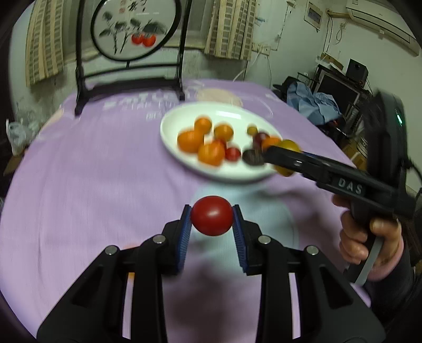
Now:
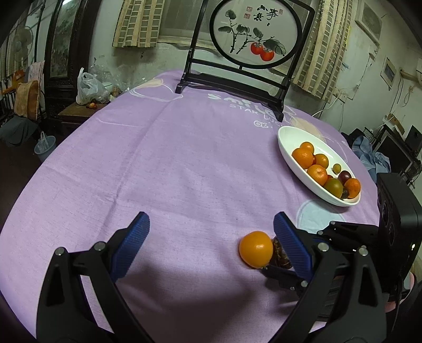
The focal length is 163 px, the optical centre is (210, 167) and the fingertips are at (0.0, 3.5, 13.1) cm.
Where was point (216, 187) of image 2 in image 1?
[98, 209]
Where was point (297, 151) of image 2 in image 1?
[181, 135]
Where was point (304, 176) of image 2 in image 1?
[190, 162]
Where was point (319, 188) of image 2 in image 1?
[213, 169]
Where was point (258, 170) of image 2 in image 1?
[141, 173]
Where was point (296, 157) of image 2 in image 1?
[181, 142]
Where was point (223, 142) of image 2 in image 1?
[107, 156]
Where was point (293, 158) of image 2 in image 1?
[177, 145]
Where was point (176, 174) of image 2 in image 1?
[69, 208]
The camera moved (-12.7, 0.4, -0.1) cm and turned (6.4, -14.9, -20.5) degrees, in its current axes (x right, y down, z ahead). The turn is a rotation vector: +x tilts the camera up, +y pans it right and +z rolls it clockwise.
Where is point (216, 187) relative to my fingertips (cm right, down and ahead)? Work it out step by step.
Same point in image 1: (98, 209)
Lens distortion: too large to triangulate
Estimated depth ≈ 21.3 cm
Right of the camera = (x − centre x) × depth / focal length = (216 − 210) × 21.3 / 163 = 0.8 cm
Down from the camera = (y − centre y) × depth / focal length = (187 − 167) × 21.3 / 163 = 2.6 cm
From the fingertips = (right, down, depth) − fingertips = (0.8, 2.6, 21.3) − (0.0, 3.5, 13.1) = (0.8, -0.9, 8.2) cm
Would closing now pinch that exact spot? no
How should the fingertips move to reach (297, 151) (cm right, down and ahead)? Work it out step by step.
Same point in image 1: (181, 135)
Lens distortion: too large to triangulate
Estimated depth ≈ 27.0 cm
Right of the camera ≈ 16.0 cm
Down from the camera ≈ -3.1 cm
From the fingertips = (right, down, depth) − fingertips = (16.0, -3.1, 27.0) − (0.0, 3.5, 13.1) = (16.0, -6.6, 13.9) cm
Would closing now pinch that exact spot? no
